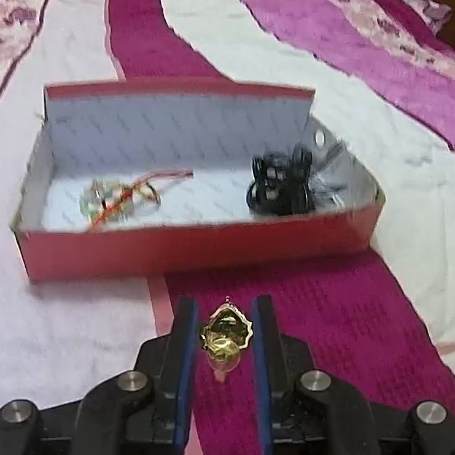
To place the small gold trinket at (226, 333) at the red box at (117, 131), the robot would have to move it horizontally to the left in the image.
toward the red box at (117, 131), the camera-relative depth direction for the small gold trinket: farther
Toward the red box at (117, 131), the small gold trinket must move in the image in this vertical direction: up.
